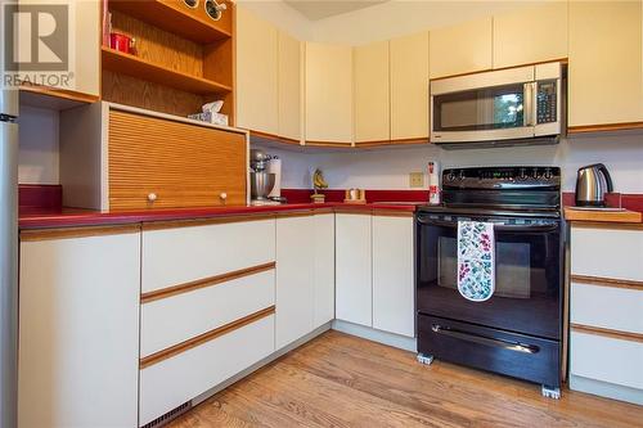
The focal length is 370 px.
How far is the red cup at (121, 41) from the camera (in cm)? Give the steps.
Endpoints: (109, 39), (135, 46)
Physical span ≈ 11.9 cm
Span in the image = √((135 - 109)² + (46 - 39)²) = 27 px
Distance from the camera = focal length × physical span / span in the image = 370 × 11.9 / 27 = 163.1 cm
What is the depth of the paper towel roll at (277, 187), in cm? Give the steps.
Endpoints: (274, 157), (274, 197)
Physical span ≈ 26.1 cm
Span in the image = 197 - 157 = 40 px
Distance from the camera = focal length × physical span / span in the image = 370 × 26.1 / 40 = 241.4 cm
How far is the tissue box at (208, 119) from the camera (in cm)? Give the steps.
Endpoints: (187, 116), (228, 123)
Physical span ≈ 22.3 cm
Span in the image = √((228 - 187)² + (123 - 116)²) = 42 px
Distance from the camera = focal length × physical span / span in the image = 370 × 22.3 / 42 = 196.5 cm
